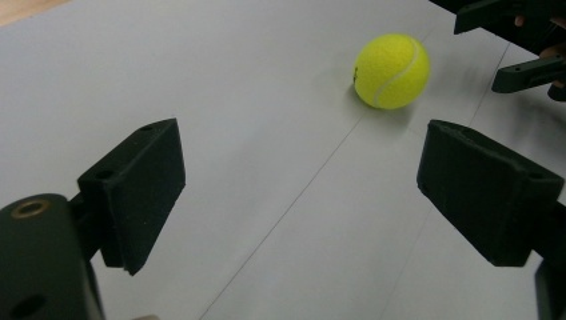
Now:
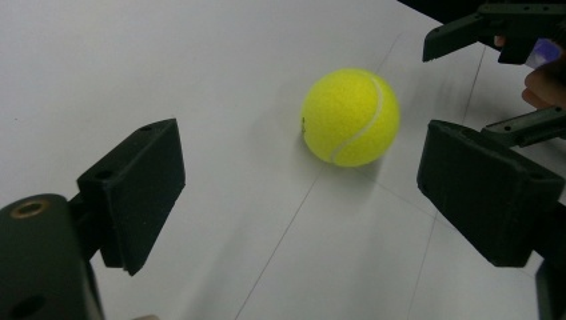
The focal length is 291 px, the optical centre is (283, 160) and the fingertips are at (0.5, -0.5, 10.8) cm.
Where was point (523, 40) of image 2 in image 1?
[538, 20]
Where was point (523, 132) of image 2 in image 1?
[530, 74]
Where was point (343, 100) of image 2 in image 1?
[388, 50]
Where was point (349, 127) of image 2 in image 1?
[391, 69]
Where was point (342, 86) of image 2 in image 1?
[388, 41]
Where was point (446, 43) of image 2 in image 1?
[474, 19]
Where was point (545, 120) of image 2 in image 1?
[547, 63]
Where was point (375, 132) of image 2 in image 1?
[411, 75]
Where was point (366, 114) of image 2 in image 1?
[405, 60]
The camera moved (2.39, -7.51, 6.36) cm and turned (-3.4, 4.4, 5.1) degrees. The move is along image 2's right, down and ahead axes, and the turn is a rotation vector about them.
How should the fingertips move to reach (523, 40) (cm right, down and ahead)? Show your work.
Same point in image 1: (538, 20)
Lens distortion: small
Without the rotation = (538, 20) rotated by (3.4, -4.4, -5.1) degrees = (495, -13)
Parallax in y = -13 - 40 = -53 px
Pixels from centre = -13 - 160 = -173 px
Depth = (focal length * move down - pixels from centre * move ahead) / parallax = (291 * (-7.51) - (-173) * 6.36) / (-53) = (-2185.41 - (-1100.28)) / (-53) = -1085.13 / (-53) = 20.5 cm
Right of the camera ≈ 17.1 cm
Down from the camera ≈ -8.6 cm
Offset = (right, down, depth) - fingertips = (17.1, -8.6, 20.5) - (0.5, -0.5, 10.8) = (16.6, -8.1, 9.7) cm
Between the fingers? no
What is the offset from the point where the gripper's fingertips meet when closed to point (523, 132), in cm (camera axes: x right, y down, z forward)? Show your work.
Same point in image 1: (530, 74)
Lens distortion: small
Without the rotation = (530, 74) rotated by (3.4, -4.4, -5.1) degrees = (490, 41)
Parallax in y = 41 - 132 = -91 px
Pixels from centre = 41 - 160 = -119 px
Depth = (focal length * move down - pixels from centre * move ahead) / parallax = (291 * (-7.51) - (-119) * 6.36) / (-91) = (-2185.41 - (-756.84)) / (-91) = -1428.57 / (-91) = 15.7 cm
Right of the camera ≈ 13.2 cm
Down from the camera ≈ -1.5 cm
Offset = (right, down, depth) - fingertips = (13.2, -1.5, 15.7) - (0.5, -0.5, 10.8) = (12.7, -1.0, 4.9) cm
Between the fingers? no
